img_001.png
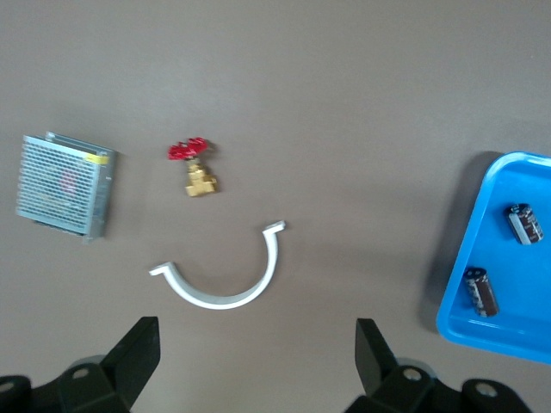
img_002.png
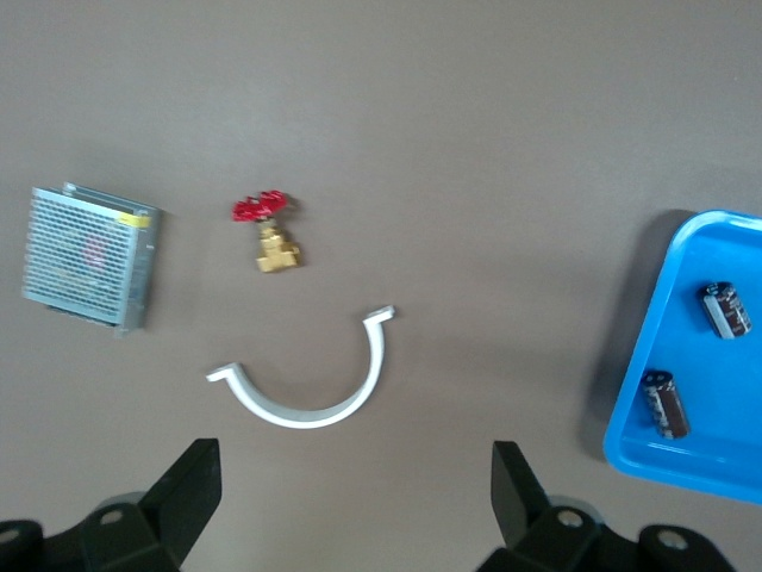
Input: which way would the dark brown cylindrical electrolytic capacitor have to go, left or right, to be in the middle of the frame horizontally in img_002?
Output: left
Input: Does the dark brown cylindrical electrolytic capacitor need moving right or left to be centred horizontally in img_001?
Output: left
